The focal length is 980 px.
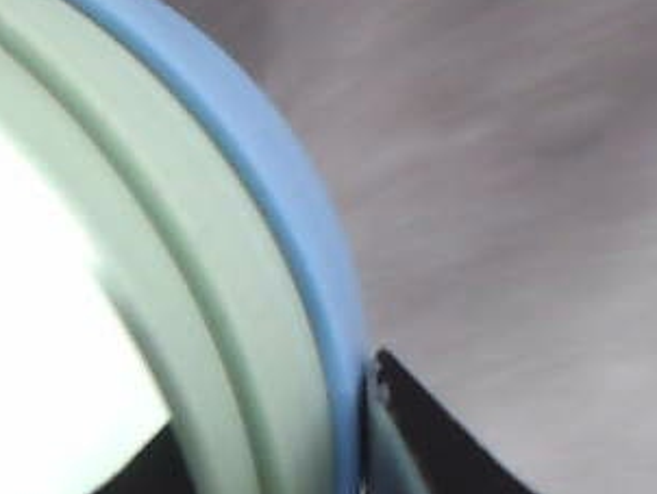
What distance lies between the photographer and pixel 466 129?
21.2cm

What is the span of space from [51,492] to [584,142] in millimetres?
124

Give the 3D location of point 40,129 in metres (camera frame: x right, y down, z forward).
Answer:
(-0.027, -0.011, 0.090)

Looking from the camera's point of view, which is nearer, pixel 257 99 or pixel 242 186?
pixel 242 186

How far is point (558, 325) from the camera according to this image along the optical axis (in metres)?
0.212

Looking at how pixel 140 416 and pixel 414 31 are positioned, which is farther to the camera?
pixel 414 31

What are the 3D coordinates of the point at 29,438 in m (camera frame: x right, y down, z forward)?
(-0.049, 0.032, 0.163)

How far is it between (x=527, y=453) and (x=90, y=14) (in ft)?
0.474

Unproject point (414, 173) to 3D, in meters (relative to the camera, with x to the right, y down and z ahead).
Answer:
(0.019, -0.016, 0.216)

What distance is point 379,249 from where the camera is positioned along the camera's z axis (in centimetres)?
22.1

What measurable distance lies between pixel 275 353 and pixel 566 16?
0.128 meters

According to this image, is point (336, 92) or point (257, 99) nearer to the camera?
point (257, 99)

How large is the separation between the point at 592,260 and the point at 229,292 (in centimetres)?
12.8

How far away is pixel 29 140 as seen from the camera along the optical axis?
8.8 cm

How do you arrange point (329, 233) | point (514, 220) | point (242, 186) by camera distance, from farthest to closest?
point (514, 220)
point (329, 233)
point (242, 186)

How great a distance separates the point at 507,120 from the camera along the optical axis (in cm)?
20.9

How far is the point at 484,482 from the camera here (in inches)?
3.85

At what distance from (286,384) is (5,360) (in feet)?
0.247

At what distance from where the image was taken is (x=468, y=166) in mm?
213

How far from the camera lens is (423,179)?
0.708 ft

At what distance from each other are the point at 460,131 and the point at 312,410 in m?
0.115

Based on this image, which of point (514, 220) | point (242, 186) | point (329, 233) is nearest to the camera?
point (242, 186)

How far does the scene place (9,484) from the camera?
0.165m
